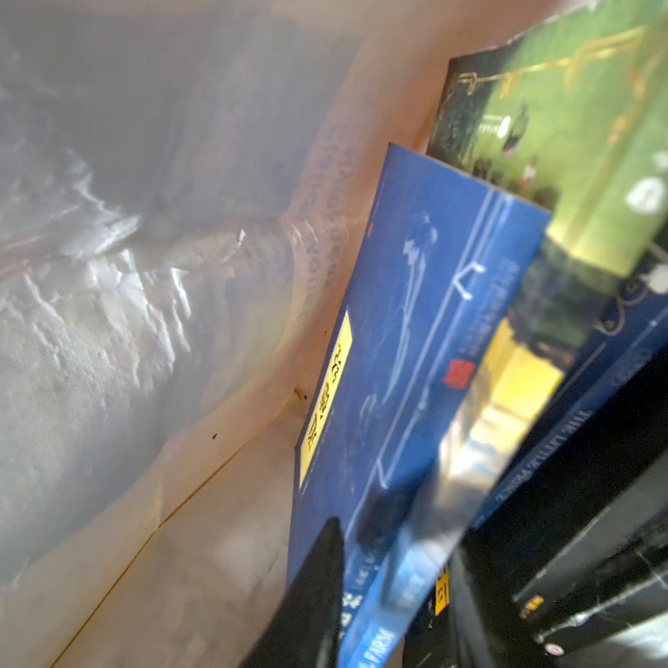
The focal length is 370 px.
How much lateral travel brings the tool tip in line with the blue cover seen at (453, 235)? Relative to the jaws, the side-to-side position of the blue cover seen at (453, 235) is 0.6 inches right.
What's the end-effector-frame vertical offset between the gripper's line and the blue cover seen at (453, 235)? The gripper's vertical error to the blue cover seen at (453, 235), expressed in its own frame, is 2.6 inches up.
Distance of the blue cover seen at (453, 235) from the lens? The depth of the blue cover seen at (453, 235) is 3.5 inches.
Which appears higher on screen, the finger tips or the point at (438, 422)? In the camera image, the point at (438, 422) appears higher than the finger tips.
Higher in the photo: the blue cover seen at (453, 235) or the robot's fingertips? The blue cover seen at (453, 235) is higher in the photo.
